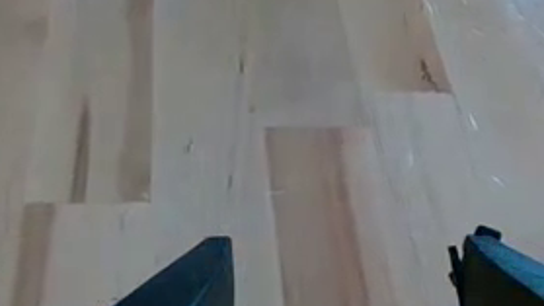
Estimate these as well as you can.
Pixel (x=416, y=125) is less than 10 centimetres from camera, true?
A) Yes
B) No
B)
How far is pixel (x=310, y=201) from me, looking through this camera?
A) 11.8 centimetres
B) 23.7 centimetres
B)
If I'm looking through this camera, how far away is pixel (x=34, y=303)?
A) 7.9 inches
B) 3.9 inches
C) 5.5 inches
A)
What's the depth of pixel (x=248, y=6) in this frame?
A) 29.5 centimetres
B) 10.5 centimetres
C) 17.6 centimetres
A)
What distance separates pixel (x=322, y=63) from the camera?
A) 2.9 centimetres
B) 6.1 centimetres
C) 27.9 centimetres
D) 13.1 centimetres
C)
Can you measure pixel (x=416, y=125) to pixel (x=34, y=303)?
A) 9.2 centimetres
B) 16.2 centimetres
B)
